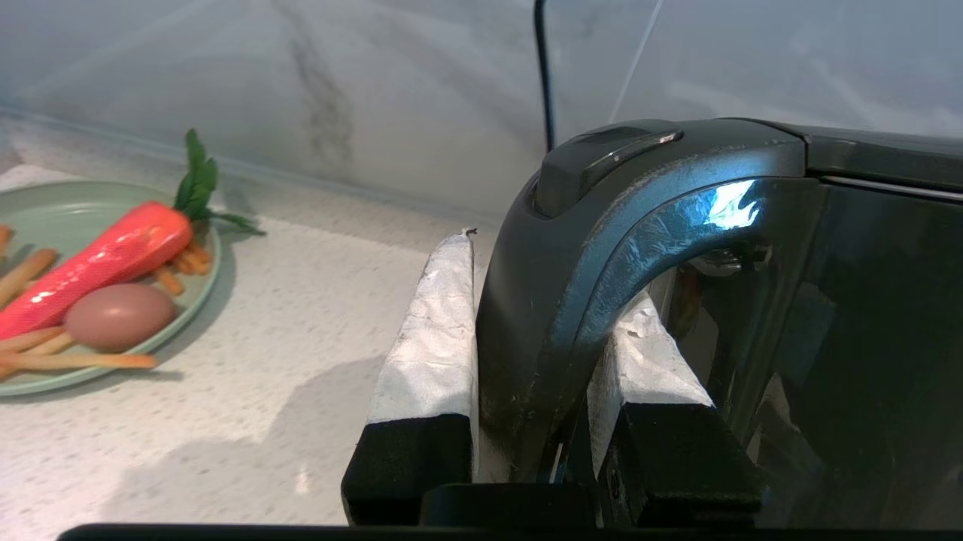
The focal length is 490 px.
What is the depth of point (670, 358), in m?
0.09
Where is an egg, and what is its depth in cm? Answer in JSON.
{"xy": [118, 316], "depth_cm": 30.9}
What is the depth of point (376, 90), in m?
0.38
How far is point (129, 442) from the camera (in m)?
0.29
